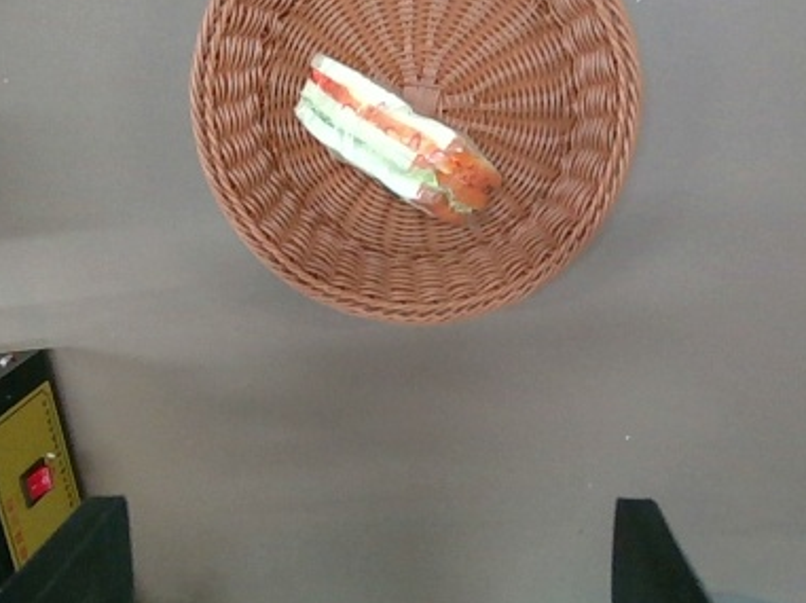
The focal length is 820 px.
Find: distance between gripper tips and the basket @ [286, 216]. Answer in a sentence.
The distance separating the basket from the fingertips is 435 mm.

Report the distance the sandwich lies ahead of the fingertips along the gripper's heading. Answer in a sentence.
For the fingertips to be even with the sandwich, the arm must advance 334 mm.

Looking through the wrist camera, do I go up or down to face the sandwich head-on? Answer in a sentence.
In this camera frame, the fingers aim at the sandwich once they move up.

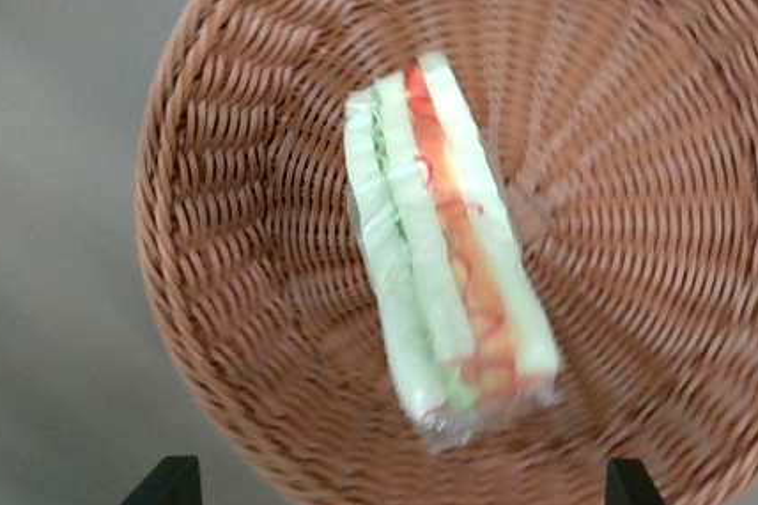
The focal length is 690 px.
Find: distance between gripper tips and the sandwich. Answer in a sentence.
The distance separating the sandwich from the fingertips is 70 mm.

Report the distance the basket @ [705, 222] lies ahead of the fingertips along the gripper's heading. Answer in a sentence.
For the fingertips to be even with the basket, the arm must advance 143 mm.

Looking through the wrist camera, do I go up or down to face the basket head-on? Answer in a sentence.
In this camera frame, the fingers aim at the basket once they move up.

